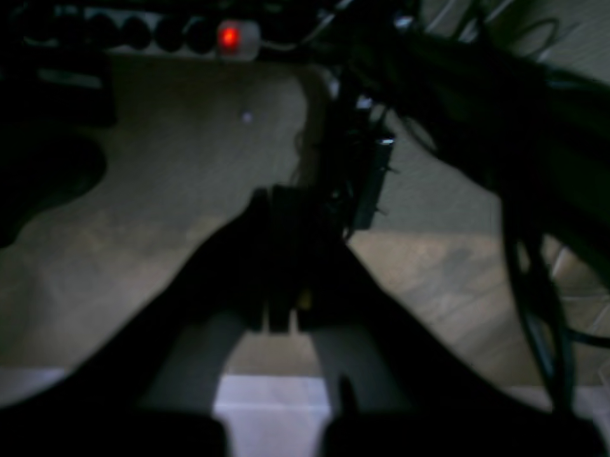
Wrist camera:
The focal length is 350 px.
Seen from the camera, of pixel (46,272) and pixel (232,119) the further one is pixel (46,272).
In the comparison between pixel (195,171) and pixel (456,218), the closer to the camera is pixel (195,171).
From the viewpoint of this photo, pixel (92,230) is 624 millimetres away.
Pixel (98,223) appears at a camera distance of 617 millimetres.
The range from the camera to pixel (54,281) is 681 millimetres.
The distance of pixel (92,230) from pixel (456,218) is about 707 millimetres.
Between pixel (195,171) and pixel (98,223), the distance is 223 millimetres.
